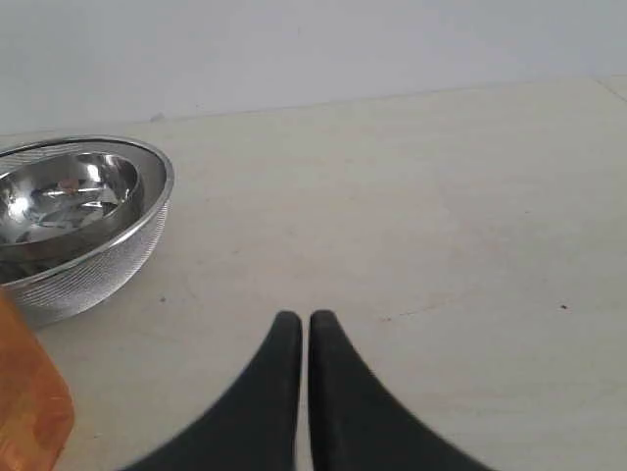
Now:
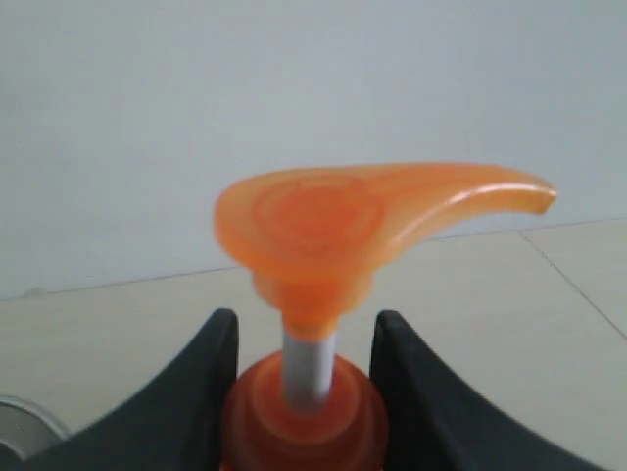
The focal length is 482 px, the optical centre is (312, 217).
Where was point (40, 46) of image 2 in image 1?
out of view
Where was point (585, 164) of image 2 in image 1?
out of view
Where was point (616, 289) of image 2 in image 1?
out of view
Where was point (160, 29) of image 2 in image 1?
out of view
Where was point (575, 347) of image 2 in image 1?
[615, 148]
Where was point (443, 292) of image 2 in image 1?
[494, 115]
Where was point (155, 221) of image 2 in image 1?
[240, 44]
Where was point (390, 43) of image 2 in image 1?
out of view
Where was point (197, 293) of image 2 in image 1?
[274, 115]
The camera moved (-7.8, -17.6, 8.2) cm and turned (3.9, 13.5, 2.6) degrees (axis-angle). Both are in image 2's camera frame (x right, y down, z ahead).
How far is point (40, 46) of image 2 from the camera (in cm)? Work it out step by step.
Same point in image 1: out of view, so can't triangulate
Depth ≈ 40.8 cm
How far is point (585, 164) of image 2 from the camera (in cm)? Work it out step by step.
Same point in image 1: out of view, so can't triangulate
Depth ≈ 60.4 cm
